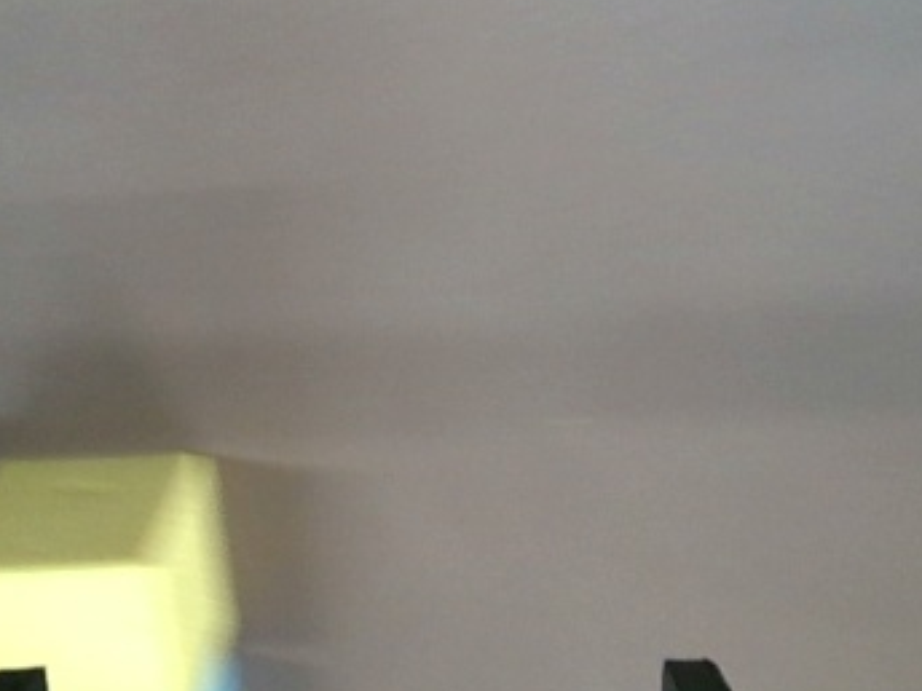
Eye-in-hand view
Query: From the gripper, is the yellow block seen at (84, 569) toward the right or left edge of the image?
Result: Left
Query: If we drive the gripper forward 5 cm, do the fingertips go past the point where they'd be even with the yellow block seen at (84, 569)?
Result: Nope
